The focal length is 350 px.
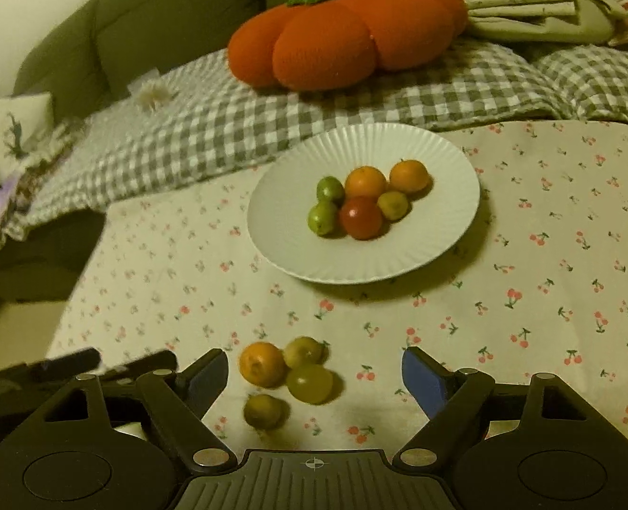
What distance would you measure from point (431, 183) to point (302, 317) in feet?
0.561

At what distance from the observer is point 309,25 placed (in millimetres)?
367

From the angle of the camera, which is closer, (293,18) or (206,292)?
(206,292)

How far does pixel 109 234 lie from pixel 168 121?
0.674ft

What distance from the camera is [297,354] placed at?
0.816 feet

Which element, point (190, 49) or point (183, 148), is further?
point (190, 49)

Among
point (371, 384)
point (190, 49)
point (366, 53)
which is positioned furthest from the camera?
point (190, 49)

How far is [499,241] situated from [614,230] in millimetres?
121

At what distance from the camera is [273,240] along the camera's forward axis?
30.8cm

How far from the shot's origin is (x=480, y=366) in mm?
215

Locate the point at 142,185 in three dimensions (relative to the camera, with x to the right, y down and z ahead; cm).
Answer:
(-27.0, -11.2, 50.5)

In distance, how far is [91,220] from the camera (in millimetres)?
589

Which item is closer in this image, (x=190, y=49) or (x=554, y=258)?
(x=554, y=258)

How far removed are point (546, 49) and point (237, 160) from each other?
533 millimetres

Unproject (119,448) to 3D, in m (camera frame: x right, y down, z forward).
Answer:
(-0.037, 0.036, 0.052)

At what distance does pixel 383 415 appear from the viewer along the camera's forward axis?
0.218m

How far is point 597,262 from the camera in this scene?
0.742 ft

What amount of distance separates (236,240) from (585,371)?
35.1 cm

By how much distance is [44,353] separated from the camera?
894 mm

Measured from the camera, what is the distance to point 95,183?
1.757 feet

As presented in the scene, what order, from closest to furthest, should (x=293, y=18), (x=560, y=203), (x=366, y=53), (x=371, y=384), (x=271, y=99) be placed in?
(x=371, y=384), (x=560, y=203), (x=366, y=53), (x=293, y=18), (x=271, y=99)

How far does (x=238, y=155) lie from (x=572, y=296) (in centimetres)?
41.4

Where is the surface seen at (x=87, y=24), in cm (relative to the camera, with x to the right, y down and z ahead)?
(-76.7, -79.5, 82.8)
